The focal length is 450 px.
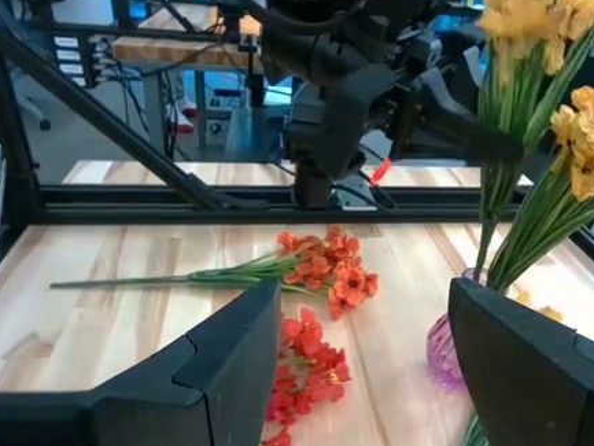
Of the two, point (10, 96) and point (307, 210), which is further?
point (307, 210)

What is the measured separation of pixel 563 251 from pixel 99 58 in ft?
5.290

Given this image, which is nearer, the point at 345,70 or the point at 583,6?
the point at 583,6

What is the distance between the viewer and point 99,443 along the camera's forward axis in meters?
0.035

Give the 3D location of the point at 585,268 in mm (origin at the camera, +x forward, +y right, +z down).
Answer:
(548, 375, 59)

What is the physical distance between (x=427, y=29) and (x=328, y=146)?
122mm

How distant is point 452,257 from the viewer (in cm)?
55.7

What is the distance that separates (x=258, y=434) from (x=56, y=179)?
0.646m

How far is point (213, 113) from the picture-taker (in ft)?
9.127

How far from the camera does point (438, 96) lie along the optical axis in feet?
0.838

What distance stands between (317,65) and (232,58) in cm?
125.7

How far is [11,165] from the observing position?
0.529 m

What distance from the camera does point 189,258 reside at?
534 millimetres

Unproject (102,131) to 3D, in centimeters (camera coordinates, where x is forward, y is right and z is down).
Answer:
(52.5, -22.0, -10.4)

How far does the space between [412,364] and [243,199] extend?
32.1cm

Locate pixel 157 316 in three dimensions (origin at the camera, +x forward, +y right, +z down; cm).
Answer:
(45.3, -13.7, 9.2)

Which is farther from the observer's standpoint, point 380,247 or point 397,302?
point 380,247

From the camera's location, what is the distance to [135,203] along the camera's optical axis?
0.612 metres

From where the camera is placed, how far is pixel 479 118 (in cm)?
26.2

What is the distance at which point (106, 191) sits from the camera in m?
0.617

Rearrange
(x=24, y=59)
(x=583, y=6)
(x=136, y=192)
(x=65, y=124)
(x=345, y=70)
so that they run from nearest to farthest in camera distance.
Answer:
(x=583, y=6)
(x=345, y=70)
(x=24, y=59)
(x=136, y=192)
(x=65, y=124)

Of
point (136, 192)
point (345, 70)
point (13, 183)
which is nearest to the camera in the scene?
point (345, 70)

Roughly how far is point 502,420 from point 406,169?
2.378 feet
